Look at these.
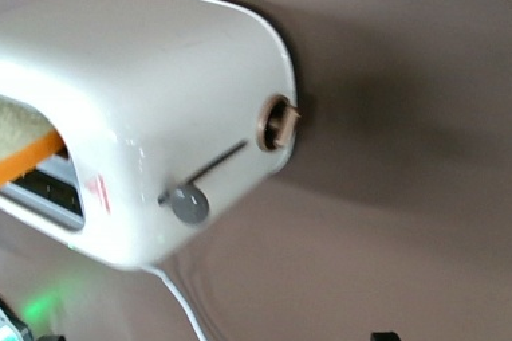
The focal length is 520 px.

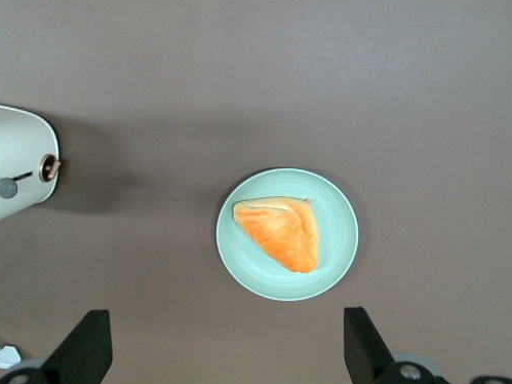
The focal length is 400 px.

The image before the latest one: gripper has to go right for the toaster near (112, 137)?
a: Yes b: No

b

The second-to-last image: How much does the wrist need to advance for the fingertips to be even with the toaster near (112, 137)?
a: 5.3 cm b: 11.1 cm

b

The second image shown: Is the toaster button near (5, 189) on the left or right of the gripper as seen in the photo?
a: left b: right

a

